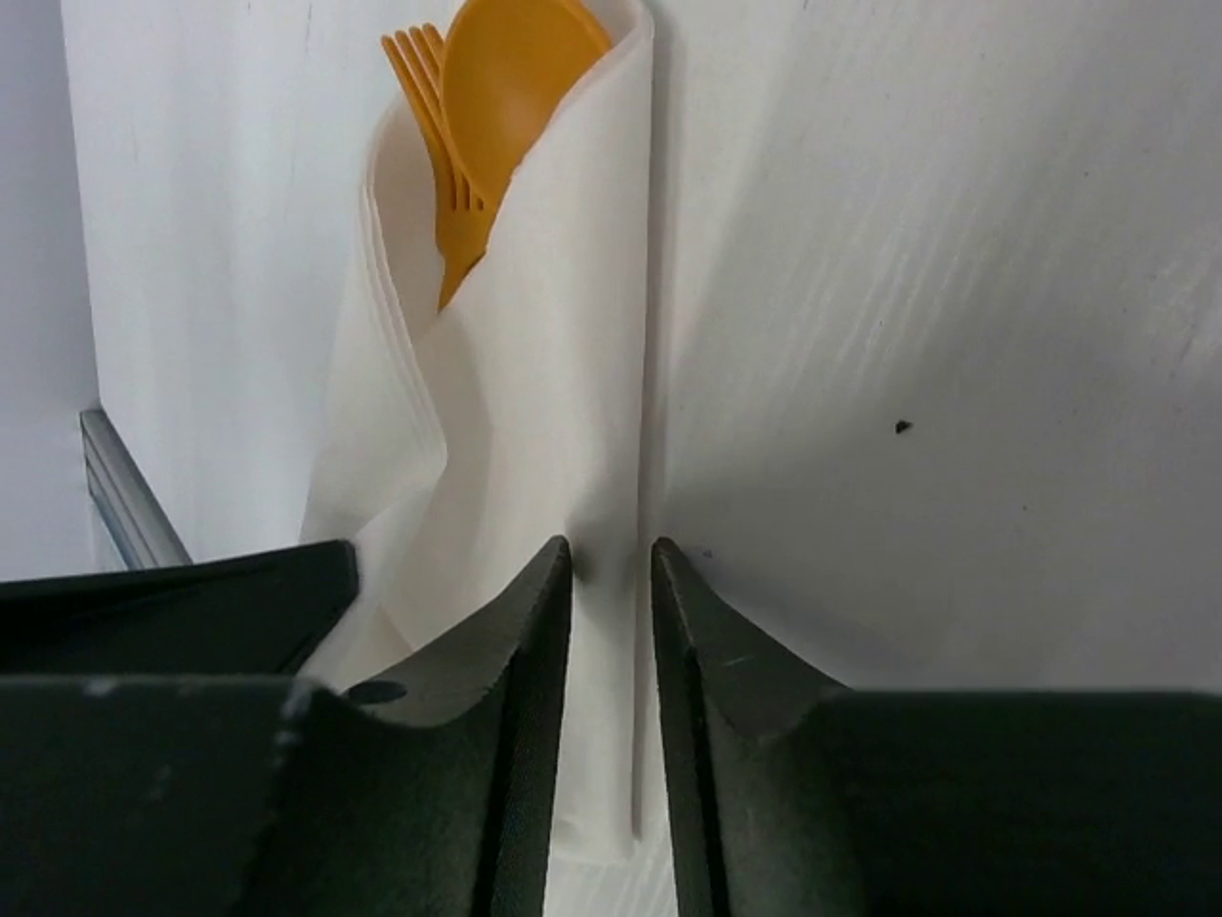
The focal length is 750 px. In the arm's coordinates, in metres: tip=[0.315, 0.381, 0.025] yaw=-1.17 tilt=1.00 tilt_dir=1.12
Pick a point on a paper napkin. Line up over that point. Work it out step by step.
Paper napkin: at (518, 383)
Spot straight below the gripper: (617, 547)
Error right in the picture ≈ -0.024 m
Error up in the picture ≈ 0.032 m
Picture right, in the arm's axes = (cos(yaw), sin(yaw)) = (cos(-1.17), sin(-1.17)) = (0.390, -0.921)
Picture up, in the arm's axes = (-sin(yaw), cos(yaw)) = (0.921, 0.390)
Move = error right × picture right + error up × picture up = -0.024 × (0.390, -0.921) + 0.032 × (0.921, 0.390) = (0.020, 0.035) m
Goal = tip + move = (0.315, 0.381) + (0.020, 0.035) = (0.335, 0.416) m
Distance to move = √(0.020² + 0.035²) = 0.040 m
Lined up already (within 0.02 m)? 0.040 ≥ 0.02, so no
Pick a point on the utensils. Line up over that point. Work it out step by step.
Utensils: at (501, 79)
Spot straight below the gripper: (617, 547)
Error right in the picture ≈ -0.020 m
Error up in the picture ≈ 0.090 m
Picture right, in the arm's axes = (cos(yaw), sin(yaw)) = (cos(-1.17), sin(-1.17)) = (0.390, -0.921)
Picture up, in the arm's axes = (-sin(yaw), cos(yaw)) = (0.921, 0.390)
Move = error right × picture right + error up × picture up = -0.020 × (0.390, -0.921) + 0.090 × (0.921, 0.390) = (0.075, 0.054) m
Goal = tip + move = (0.315, 0.381) + (0.075, 0.054) = (0.390, 0.435) m
Distance to move = √(0.075² + 0.054²) = 0.092 m
Lined up already (within 0.02 m)? 0.092 ≥ 0.02, so no
